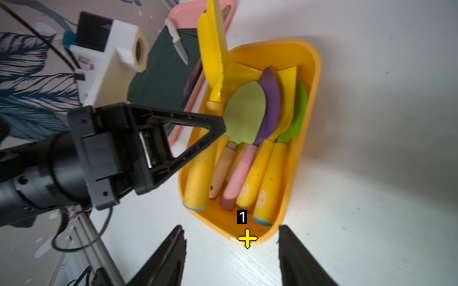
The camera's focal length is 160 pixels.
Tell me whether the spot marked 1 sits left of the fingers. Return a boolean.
False
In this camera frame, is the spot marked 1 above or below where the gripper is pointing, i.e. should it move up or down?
Down
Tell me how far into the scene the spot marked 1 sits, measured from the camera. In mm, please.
176 mm
